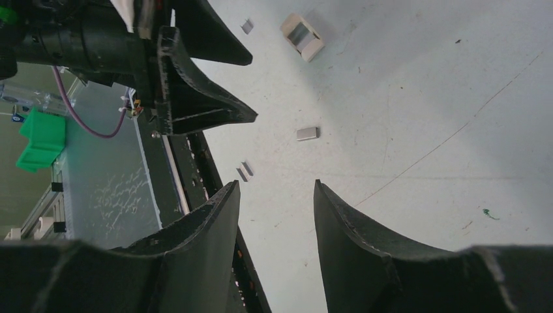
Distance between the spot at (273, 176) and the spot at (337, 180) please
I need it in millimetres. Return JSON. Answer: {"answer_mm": 89}
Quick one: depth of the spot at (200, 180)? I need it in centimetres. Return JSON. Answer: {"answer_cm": 44.2}
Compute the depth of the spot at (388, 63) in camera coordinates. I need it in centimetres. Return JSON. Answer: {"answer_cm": 29.7}
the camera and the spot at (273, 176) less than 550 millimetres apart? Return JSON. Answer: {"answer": true}
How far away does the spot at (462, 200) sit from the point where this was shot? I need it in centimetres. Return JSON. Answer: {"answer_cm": 24.0}
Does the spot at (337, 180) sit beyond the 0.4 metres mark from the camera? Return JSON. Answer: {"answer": false}
